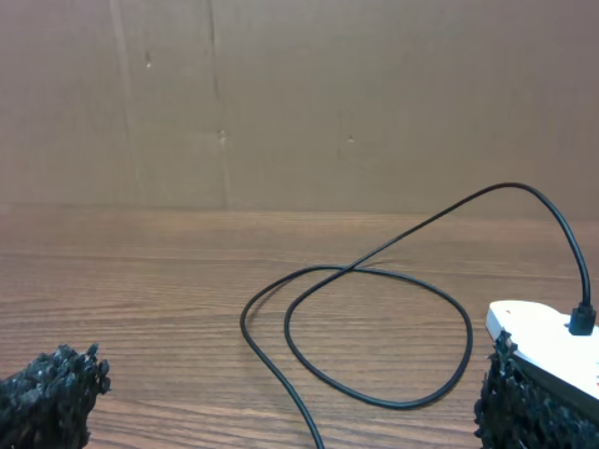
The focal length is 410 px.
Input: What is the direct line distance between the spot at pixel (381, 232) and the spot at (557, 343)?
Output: 30.5 cm
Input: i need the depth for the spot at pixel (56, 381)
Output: 7.9 cm
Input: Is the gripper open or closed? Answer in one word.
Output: Open
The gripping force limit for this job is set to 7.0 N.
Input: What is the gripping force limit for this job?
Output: The gripping force limit is 7.0 N.
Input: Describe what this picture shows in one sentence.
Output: A black cable lies looped on a brown wood-grain surface and runs to a white object at the right, with a plain brownish wall behind and two dark, rough-textured gripper fingers at the lower edges.
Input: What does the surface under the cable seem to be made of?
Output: It seems to be made of wood, or something with a wood-grain finish.
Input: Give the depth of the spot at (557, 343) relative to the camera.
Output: 28.9 cm
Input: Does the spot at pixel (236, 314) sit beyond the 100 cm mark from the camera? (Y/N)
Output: N
